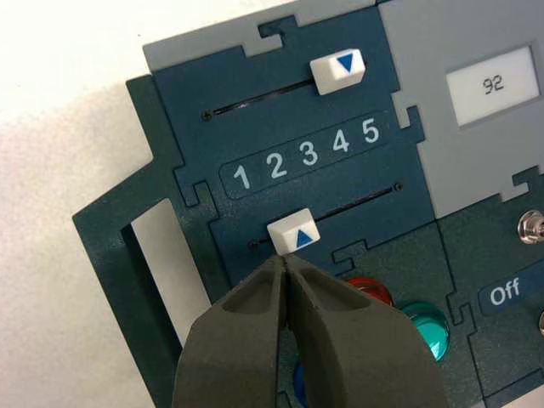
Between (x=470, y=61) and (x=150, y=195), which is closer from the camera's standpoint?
(x=150, y=195)

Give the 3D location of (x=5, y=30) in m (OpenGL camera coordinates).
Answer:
(-0.149, 0.098, -0.199)

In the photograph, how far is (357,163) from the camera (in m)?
0.16

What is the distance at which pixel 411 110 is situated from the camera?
0.553 ft

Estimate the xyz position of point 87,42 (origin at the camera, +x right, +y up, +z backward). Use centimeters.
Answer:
(-10.8, 9.5, -21.0)

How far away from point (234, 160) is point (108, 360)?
16.8 cm

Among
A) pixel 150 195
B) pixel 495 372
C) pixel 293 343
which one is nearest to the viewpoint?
pixel 150 195

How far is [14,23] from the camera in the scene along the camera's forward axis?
0.657ft

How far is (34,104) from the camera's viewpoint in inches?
8.11

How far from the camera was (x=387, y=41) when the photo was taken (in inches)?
6.42

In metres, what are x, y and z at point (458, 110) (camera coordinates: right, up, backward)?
(0.087, 0.044, -0.175)

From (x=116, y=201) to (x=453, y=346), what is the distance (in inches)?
6.79

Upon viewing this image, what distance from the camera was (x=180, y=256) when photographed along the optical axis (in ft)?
0.76

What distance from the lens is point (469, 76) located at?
176mm

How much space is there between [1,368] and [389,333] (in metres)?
0.24

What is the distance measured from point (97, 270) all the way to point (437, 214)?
152mm

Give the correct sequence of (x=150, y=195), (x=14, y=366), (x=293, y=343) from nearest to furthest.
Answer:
(x=150, y=195), (x=293, y=343), (x=14, y=366)

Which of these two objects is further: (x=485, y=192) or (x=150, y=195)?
(x=485, y=192)

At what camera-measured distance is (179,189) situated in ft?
0.48

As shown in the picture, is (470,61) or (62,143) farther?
(62,143)

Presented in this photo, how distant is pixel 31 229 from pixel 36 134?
0.183 feet

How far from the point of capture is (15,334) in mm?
215

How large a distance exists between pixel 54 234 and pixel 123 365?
0.309ft
